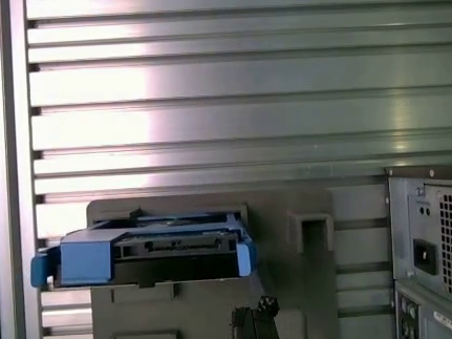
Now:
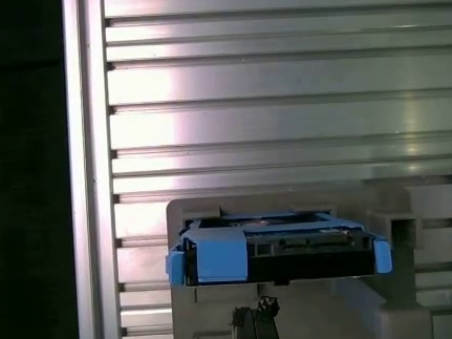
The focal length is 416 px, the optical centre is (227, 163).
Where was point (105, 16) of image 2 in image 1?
[28, 17]
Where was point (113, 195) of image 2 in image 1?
[36, 196]
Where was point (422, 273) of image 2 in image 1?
[344, 274]
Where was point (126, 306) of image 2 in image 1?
[49, 306]
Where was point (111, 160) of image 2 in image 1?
[33, 160]
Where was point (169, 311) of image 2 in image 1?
[89, 311]
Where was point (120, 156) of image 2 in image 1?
[43, 157]
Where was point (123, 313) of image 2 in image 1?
[45, 313]
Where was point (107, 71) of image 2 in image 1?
[29, 73]
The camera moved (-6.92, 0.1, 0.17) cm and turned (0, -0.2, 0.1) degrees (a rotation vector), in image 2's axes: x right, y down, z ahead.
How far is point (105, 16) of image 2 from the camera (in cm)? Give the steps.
Same point in image 1: (28, 17)
Lens distortion: small
Corrected for the turn = (28, 17) rotated by (0, 0.2, -0.1) degrees = (30, 18)
Parallax in x = 30 - 105 = -75 px
Pixels from centre = 30 - 227 = -197 px
Depth = (focal length * move right - pixels from centre * move ahead) / parallax = (416 * (-6.92) - (-197) * 0.17) / (-75) = (-2878.72 - (-33.49)) / (-75) = -2845.23 / (-75) = 37.9 cm
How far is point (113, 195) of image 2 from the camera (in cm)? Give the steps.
Same point in image 1: (36, 196)
Lens distortion: small
Corrected for the turn = (36, 196) rotated by (0, 0.2, -0.1) degrees = (38, 196)
Parallax in x = 38 - 113 = -75 px
Pixels from centre = 38 - 227 = -189 px
Depth = (focal length * move right - pixels from centre * move ahead) / parallax = (416 * (-6.92) - (-189) * 0.17) / (-75) = (-2878.72 - (-32.13)) / (-75) = -2846.59 / (-75) = 38.0 cm
